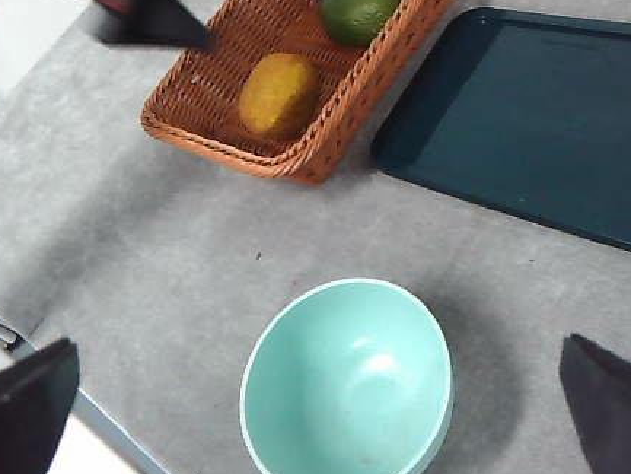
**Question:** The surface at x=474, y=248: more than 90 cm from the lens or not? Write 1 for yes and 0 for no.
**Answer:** 0

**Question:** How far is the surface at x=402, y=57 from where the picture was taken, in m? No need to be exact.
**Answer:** 0.52 m.

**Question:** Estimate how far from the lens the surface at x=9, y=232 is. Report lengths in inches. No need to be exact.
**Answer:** 25 in.

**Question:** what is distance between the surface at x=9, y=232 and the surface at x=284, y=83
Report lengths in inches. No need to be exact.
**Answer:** 13 in.

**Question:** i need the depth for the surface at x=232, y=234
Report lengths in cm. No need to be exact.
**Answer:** 52 cm.

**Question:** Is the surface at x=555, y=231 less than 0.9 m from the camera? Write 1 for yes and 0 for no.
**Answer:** 1

